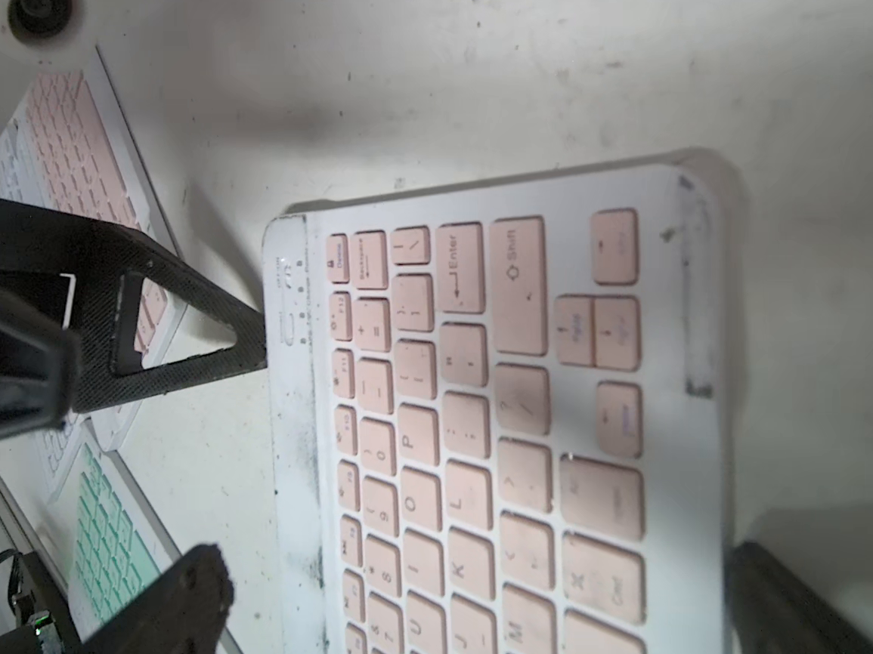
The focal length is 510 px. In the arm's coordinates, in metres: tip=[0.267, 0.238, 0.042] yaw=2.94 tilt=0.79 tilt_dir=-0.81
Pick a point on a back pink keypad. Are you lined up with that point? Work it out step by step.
Back pink keypad: at (490, 536)
Going straight down, the gripper lands at: (559, 509)
Error right in the image ≈ -0.020 m
Error up in the image ≈ -0.012 m
Image right, in the arm's axes = (cos(yaw), sin(yaw)) = (cos(2.94), sin(2.94)) = (-0.980, 0.200)
Image up, in the arm's axes = (-sin(yaw), cos(yaw)) = (-0.200, -0.980)
Move = error right · image right + error up · image up = -0.020 · (-0.980, 0.200) + (-0.012) · (-0.200, -0.980) = (0.022, 0.008) m
New position = tip + move = (0.267, 0.238) + (0.022, 0.008) = (0.289, 0.246) m
Distance to move = √(0.022² + 0.008²) = 0.023 m
Lined up (within 0.02 m)? 0.023 ≥ 0.02, so no
